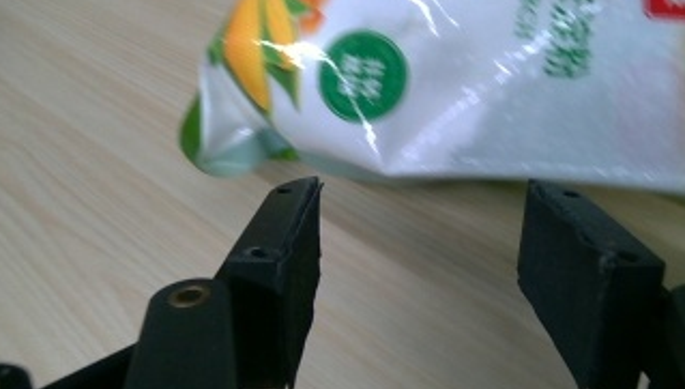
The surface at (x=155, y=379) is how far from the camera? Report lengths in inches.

2.1

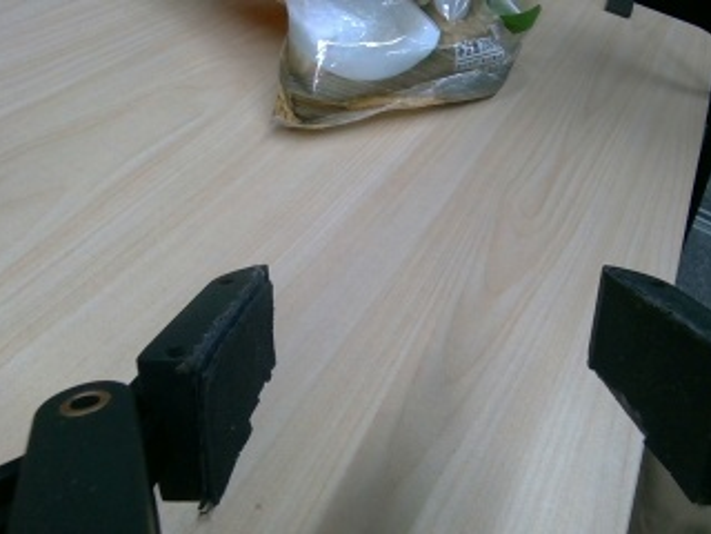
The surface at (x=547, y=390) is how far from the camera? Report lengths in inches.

6.6

